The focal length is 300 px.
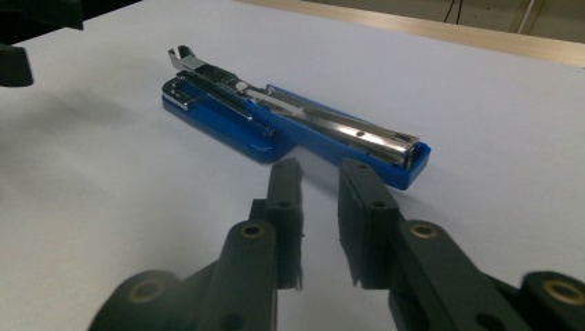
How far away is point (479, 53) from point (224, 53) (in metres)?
0.25

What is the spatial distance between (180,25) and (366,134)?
35.5 centimetres

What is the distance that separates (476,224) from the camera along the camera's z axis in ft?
0.48

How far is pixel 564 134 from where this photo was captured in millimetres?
185

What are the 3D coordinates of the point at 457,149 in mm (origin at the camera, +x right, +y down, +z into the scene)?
(103, -10, 185)

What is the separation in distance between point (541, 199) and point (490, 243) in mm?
43

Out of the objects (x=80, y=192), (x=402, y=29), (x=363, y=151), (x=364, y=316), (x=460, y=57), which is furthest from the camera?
(x=402, y=29)

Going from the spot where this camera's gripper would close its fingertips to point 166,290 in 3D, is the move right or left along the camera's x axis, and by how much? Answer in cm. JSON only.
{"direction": "left", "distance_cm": 3.4}

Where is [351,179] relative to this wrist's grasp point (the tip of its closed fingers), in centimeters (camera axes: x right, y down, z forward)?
(0.8, -0.2, -2.7)

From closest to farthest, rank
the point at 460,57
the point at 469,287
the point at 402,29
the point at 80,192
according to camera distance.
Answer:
the point at 469,287, the point at 80,192, the point at 460,57, the point at 402,29

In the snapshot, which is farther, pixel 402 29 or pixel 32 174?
pixel 402 29

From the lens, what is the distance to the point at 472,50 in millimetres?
272

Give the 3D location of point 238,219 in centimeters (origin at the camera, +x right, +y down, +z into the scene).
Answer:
(-3.0, 3.0, 16.4)

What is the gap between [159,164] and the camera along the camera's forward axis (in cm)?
20.3

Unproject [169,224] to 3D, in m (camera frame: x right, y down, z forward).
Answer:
(-0.069, 0.033, 0.167)

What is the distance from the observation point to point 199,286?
6.0cm

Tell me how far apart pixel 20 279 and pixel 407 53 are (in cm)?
32.2

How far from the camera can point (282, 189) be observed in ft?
0.28

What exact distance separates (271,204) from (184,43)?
0.34 metres

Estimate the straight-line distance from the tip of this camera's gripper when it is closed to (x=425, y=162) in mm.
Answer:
61

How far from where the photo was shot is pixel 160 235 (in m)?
0.16

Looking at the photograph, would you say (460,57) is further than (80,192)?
Yes

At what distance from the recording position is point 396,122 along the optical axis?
0.21 m

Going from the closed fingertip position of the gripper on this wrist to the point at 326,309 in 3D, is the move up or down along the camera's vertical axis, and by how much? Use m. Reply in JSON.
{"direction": "down", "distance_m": 0.055}

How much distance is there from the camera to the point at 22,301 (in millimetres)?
143

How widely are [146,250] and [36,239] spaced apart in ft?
0.23

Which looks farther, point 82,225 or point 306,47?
point 306,47
